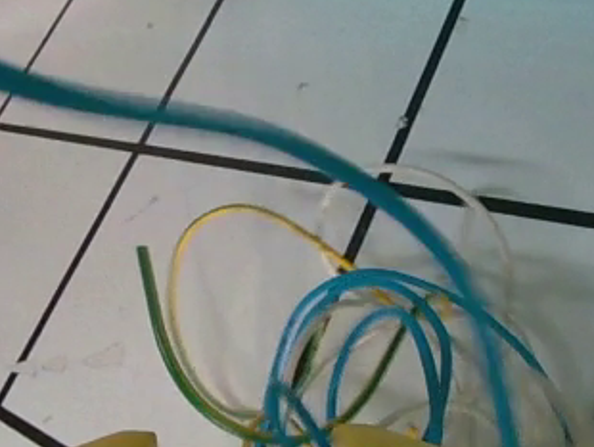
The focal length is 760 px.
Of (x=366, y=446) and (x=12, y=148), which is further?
(x=12, y=148)

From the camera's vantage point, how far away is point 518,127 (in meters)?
0.197

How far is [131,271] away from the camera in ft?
0.782

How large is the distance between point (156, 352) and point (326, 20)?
0.121 metres

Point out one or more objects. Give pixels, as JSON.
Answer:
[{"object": "cables", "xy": [380, 357]}]

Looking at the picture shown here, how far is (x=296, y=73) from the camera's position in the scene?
0.809 ft

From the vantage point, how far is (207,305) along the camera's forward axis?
21.6 cm

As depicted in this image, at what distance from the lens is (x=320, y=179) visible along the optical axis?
0.720 feet

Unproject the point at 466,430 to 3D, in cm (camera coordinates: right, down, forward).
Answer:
(3.6, 4.4, 16.7)

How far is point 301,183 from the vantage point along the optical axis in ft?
0.730

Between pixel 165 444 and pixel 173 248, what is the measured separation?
0.061 metres

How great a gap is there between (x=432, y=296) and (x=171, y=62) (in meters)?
0.149

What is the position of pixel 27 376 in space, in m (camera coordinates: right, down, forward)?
(-0.086, 0.049, 0.237)

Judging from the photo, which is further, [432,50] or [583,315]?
[432,50]

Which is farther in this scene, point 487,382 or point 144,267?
point 144,267

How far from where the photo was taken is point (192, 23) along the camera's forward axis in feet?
0.945

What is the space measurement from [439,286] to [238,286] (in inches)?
2.33

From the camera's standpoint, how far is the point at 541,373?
166mm
